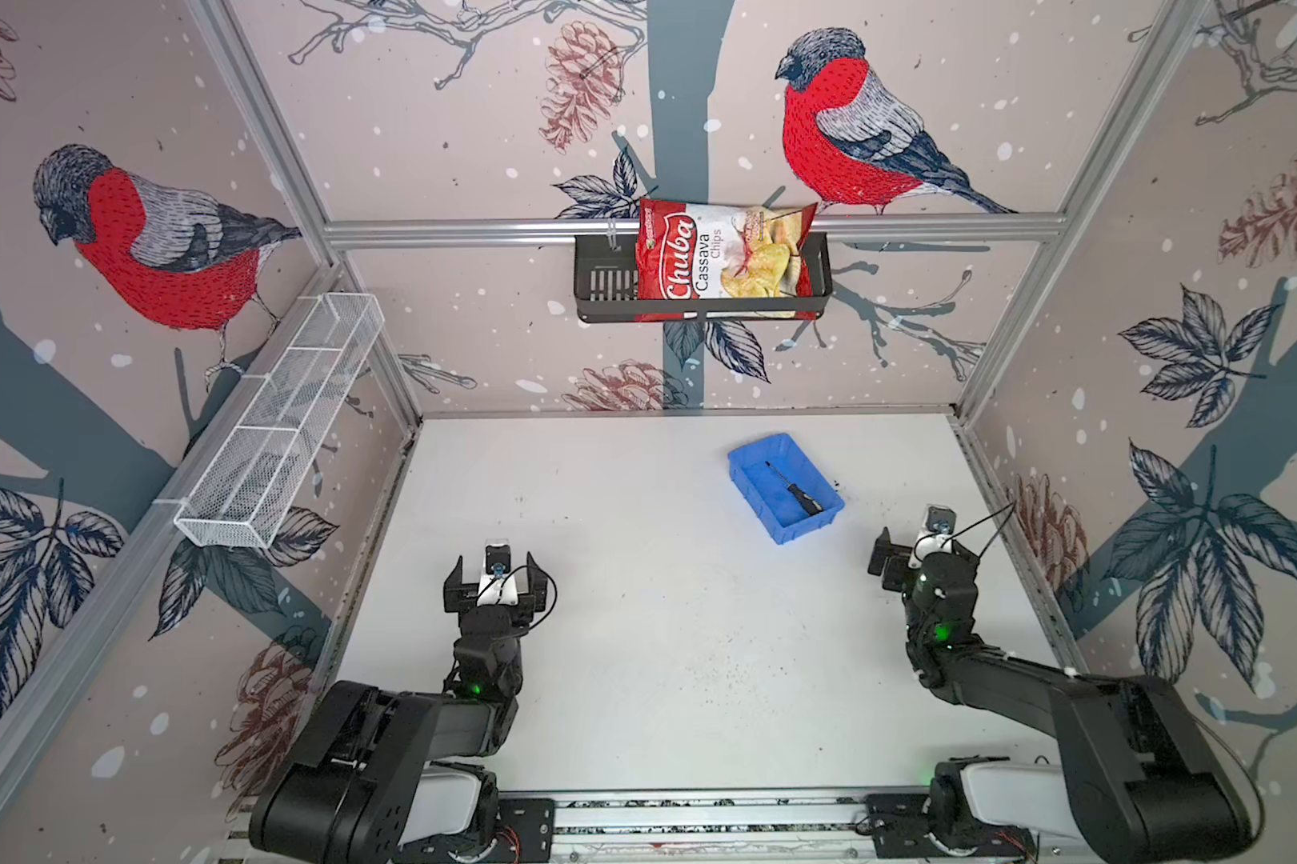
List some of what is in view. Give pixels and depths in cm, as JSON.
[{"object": "black yellow handled screwdriver", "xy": [810, 506], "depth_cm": 105.3}, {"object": "blue plastic bin", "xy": [763, 470], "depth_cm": 112.6}, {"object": "white wire mesh basket", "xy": [241, 500], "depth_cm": 70.8}, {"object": "red cassava chips bag", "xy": [684, 250], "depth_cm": 89.1}]
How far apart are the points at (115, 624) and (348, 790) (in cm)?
33.6
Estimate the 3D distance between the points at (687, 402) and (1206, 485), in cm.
83.6
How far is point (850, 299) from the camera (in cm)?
108.2
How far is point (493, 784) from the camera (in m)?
0.685
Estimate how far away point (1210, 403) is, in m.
0.706
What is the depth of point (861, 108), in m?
0.843
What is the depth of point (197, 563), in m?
0.713
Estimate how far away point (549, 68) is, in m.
0.803
